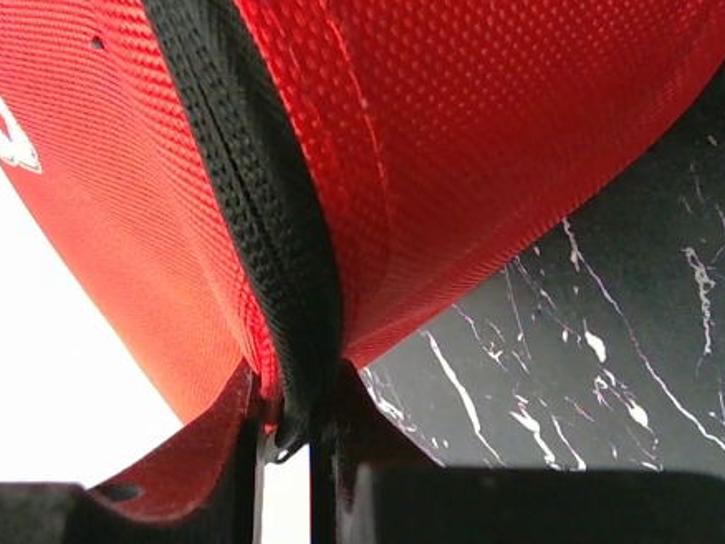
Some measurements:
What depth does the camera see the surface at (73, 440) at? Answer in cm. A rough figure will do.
About 55 cm
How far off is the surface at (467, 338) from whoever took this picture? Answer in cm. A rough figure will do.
About 24 cm
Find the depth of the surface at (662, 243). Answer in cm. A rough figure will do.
About 14 cm
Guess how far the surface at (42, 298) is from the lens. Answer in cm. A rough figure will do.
About 56 cm
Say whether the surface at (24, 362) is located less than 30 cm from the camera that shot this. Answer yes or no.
No
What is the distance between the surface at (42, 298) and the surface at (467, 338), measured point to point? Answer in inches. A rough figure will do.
About 18 in
